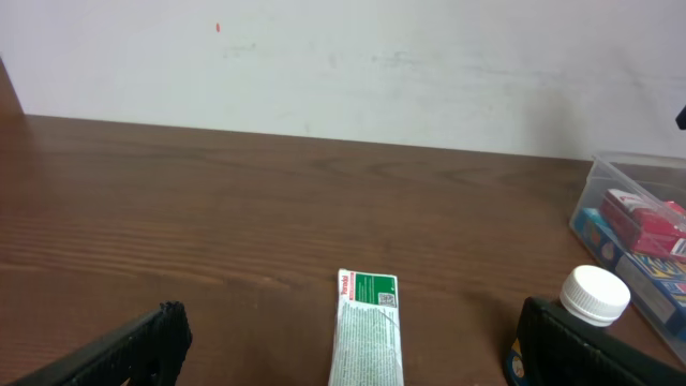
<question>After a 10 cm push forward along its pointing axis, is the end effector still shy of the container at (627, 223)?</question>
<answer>Yes</answer>
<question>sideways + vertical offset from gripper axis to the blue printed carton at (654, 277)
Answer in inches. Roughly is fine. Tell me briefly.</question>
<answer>The gripper should go 11 in right and 5 in down.</answer>
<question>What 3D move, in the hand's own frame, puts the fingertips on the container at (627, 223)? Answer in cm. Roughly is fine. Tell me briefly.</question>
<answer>Shift 28 cm right, 11 cm down and 23 cm forward.</answer>
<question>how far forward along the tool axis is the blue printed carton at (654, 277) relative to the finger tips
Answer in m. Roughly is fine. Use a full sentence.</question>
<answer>Along the gripper's pointing direction, the blue printed carton at (654, 277) lies ahead of the fingertips by 0.18 m.</answer>
